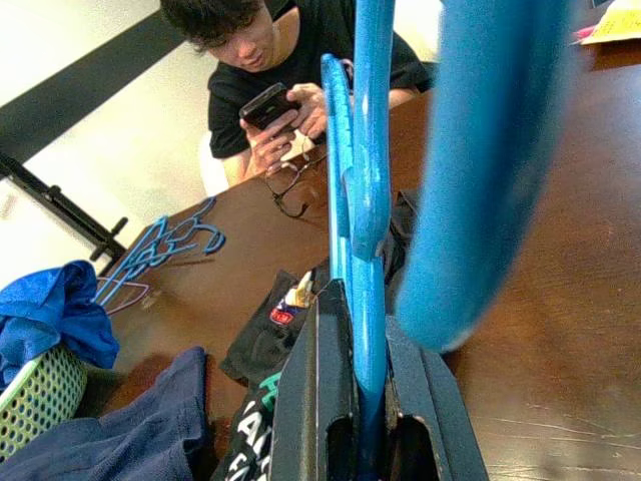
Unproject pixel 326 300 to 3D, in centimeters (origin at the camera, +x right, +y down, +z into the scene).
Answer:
(0.1, 1.5, 8.9)

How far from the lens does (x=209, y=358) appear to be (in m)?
0.41

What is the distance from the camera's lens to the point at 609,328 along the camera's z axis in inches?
7.94

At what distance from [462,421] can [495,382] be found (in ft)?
0.56

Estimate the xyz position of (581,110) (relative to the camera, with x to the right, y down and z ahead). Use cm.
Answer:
(21.8, -10.1, 33.4)

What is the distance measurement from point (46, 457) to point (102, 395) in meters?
0.16

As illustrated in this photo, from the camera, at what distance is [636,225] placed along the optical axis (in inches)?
9.13

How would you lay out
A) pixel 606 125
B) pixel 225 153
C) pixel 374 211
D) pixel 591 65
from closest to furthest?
pixel 374 211
pixel 606 125
pixel 591 65
pixel 225 153

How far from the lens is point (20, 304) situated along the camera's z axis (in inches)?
18.26

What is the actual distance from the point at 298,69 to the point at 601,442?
82.9cm

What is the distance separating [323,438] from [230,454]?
8.86 inches

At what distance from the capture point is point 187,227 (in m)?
0.79

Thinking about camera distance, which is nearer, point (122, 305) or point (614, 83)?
point (614, 83)

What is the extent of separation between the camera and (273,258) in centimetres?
48.0

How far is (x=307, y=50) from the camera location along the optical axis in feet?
2.77

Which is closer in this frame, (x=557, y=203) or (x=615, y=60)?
(x=557, y=203)

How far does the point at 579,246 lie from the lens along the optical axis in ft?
0.81
